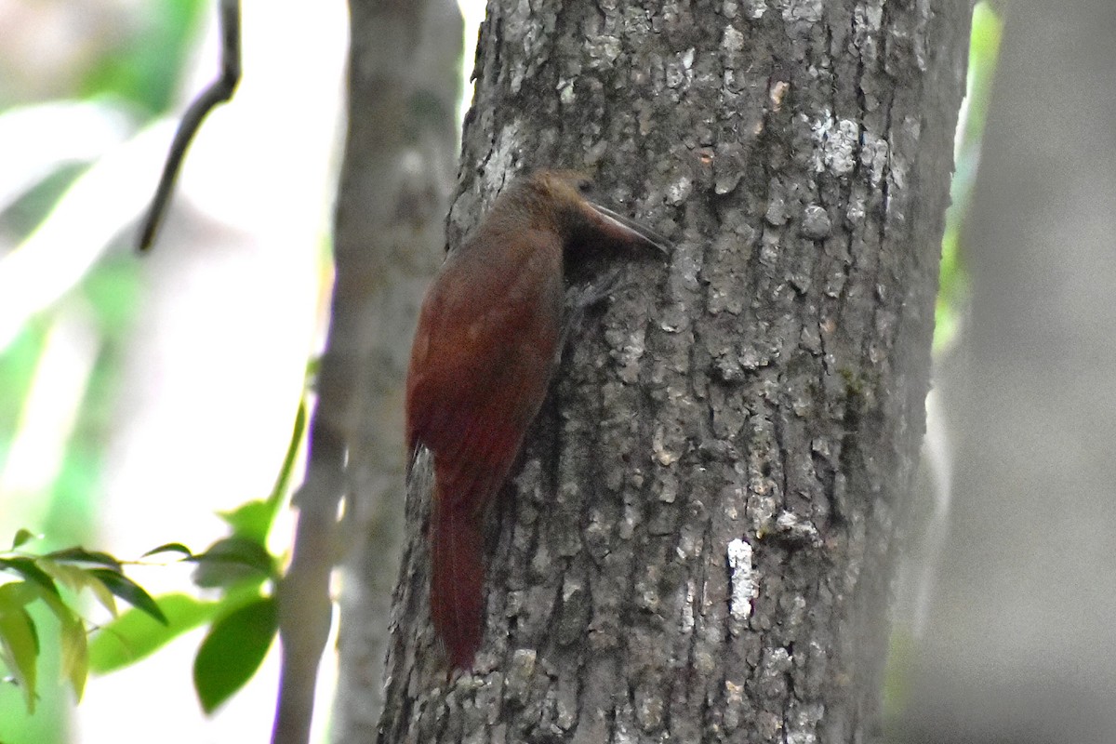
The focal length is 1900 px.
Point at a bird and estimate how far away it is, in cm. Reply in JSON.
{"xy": [496, 370], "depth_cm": 94.1}
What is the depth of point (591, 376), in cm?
95.4
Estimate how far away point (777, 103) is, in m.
0.97
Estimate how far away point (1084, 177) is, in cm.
59.6
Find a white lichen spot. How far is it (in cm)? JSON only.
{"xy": [741, 582], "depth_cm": 90.2}
